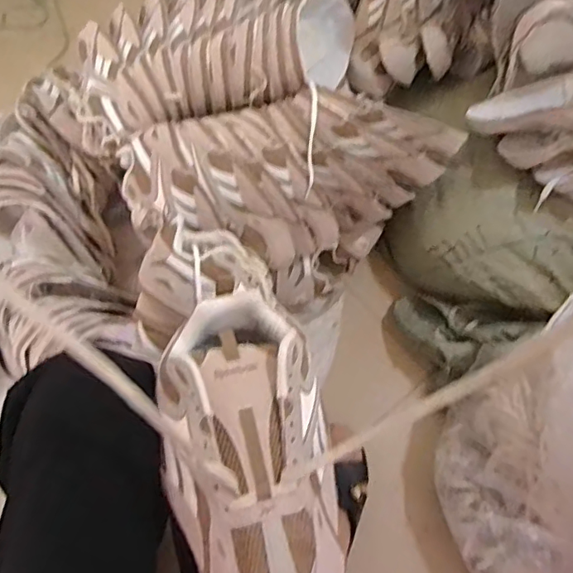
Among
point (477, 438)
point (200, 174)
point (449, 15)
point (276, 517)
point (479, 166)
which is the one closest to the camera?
point (276, 517)

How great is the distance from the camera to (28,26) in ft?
3.734

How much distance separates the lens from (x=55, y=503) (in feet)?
1.337

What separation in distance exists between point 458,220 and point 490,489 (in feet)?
1.246

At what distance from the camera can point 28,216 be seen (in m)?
0.844

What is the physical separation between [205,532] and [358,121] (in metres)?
0.526

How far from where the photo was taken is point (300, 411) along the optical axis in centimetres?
41.9

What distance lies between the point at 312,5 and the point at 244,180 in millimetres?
397

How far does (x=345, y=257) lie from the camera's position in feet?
2.892

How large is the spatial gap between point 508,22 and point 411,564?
776 mm

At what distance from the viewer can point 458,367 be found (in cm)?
81.0

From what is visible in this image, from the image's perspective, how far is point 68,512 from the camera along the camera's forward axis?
416 mm

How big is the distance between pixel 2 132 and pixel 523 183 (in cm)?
84.6

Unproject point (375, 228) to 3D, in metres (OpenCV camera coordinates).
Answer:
(0.143, -0.096, 0.863)

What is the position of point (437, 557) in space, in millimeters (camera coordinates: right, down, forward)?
(205, 368, 761)

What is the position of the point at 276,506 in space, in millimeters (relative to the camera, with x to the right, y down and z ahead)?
(-8, 155, 387)

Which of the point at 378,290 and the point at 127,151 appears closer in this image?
the point at 127,151

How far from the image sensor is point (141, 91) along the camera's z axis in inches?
28.17

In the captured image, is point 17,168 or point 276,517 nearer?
point 276,517

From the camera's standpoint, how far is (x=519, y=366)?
72.2cm

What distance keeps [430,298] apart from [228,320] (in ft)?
1.669

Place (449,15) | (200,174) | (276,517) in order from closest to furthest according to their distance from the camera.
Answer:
1. (276,517)
2. (200,174)
3. (449,15)

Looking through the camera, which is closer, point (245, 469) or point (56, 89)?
point (245, 469)
